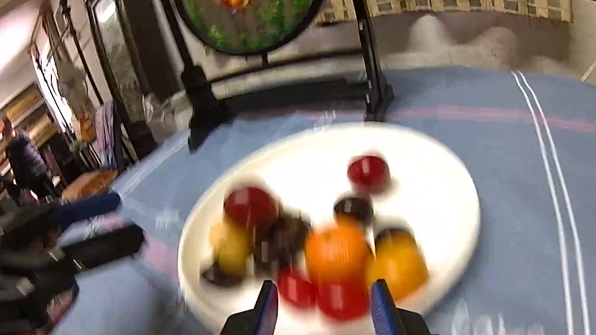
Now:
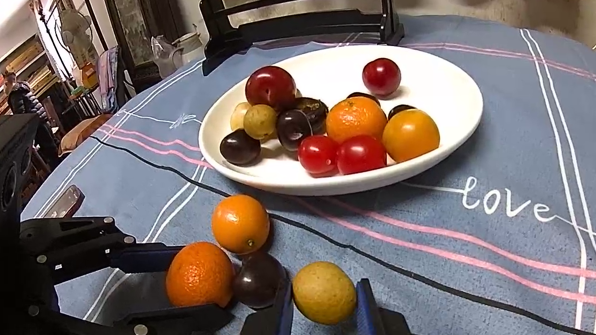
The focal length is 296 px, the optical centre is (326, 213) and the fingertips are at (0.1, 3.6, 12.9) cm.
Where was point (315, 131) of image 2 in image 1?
[295, 261]
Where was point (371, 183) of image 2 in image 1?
out of view
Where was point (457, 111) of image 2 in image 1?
[450, 217]
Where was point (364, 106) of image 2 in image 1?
[344, 238]
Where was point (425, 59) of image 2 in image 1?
[415, 142]
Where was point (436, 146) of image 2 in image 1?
[424, 281]
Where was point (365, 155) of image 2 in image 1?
[346, 304]
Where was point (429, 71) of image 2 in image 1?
[420, 158]
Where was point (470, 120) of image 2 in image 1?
[466, 229]
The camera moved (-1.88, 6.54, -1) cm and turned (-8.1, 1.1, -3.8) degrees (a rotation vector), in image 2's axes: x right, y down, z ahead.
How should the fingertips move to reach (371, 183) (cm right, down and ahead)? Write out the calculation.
Match in image 1: out of view, so can't triangulate
Depth by eye ≈ 16.7 cm
Right of the camera = (x − centre x) × depth ÷ focal length = (371 − 326) × 16.7 ÷ 296 = 2.5 cm
Down from the camera = (y − centre y) × depth ÷ focal length = (183 − 213) × 16.7 ÷ 296 = -1.7 cm
From the fingertips = (right, down, depth) − fingertips = (2.5, -1.7, 16.7) − (0.1, 3.6, 12.9) = (2.4, -5.3, 3.8) cm
Is that point where the fingertips would close? no
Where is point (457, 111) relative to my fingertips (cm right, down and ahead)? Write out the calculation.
Match in image 1: (450, 217)
Lens distortion: too large to triangulate
Depth by eye ≈ 21.8 cm
Right of the camera ≈ 10.9 cm
Down from the camera ≈ -8.5 cm
From the fingertips = (right, down, depth) − fingertips = (10.9, -8.5, 21.8) − (0.1, 3.6, 12.9) = (10.8, -12.1, 8.9) cm
Is that point where the fingertips would close? no
